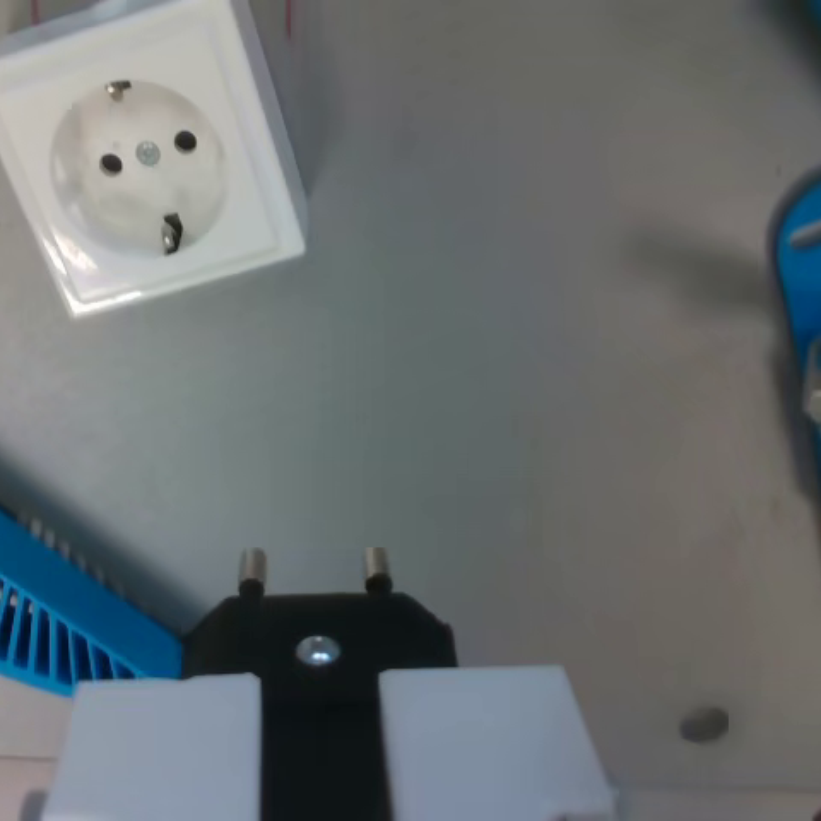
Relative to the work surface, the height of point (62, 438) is 0.0 in.
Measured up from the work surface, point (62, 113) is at 2.0 in.
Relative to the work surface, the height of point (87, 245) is 2.0 in.
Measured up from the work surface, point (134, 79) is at 2.0 in.
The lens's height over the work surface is 11.3 in.
